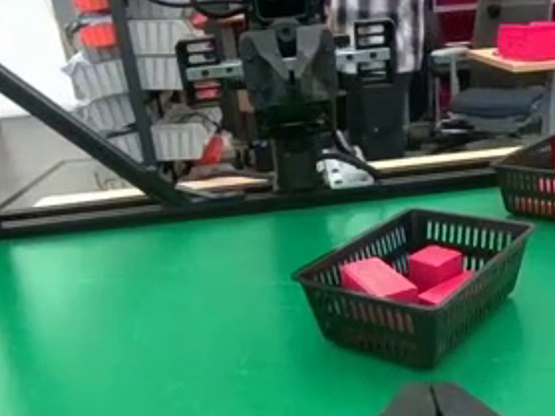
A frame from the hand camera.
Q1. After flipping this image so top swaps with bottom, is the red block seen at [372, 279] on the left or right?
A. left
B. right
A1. B.

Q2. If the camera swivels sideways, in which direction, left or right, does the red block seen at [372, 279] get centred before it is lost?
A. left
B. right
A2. B.

